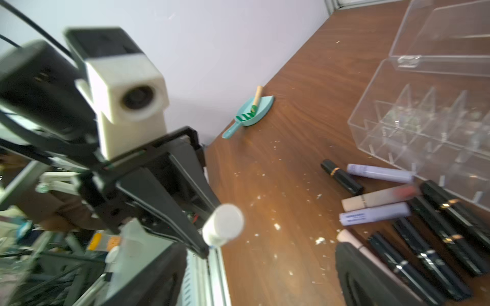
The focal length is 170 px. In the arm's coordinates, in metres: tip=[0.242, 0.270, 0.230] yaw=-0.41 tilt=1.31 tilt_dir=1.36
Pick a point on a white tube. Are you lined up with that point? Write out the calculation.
White tube: at (368, 171)
Where the gripper would land if it went straight down: (353, 299)
Error right in the picture ≈ 0.082 m
Error up in the picture ≈ 0.142 m
Picture right, in the arm's axes = (cos(yaw), sin(yaw)) = (cos(-0.41), sin(-0.41)) = (0.917, -0.399)
Picture up, in the arm's axes = (-sin(yaw), cos(yaw)) = (0.399, 0.917)
Move = error right · picture right + error up · picture up = 0.082 · (0.917, -0.399) + 0.142 · (0.399, 0.917) = (0.132, 0.097) m
New position = tip + move = (0.242, 0.270) + (0.132, 0.097) = (0.374, 0.367) m
Distance to move = √(0.132² + 0.097²) = 0.164 m
Lined up (within 0.02 m)? 0.164 ≥ 0.02, so no
